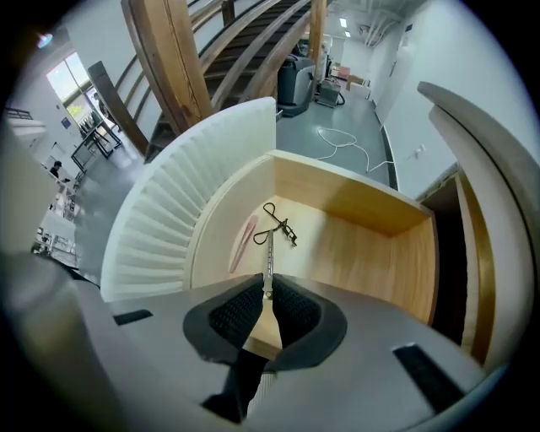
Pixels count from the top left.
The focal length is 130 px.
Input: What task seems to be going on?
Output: Moving small items into or out of a drawer.
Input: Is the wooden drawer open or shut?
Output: The wooden drawer is open.
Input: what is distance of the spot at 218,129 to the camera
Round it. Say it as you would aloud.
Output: eleven centimetres
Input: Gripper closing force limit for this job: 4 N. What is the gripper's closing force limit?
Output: 4 N
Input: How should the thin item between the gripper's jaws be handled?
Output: Grip it gently but firmly.
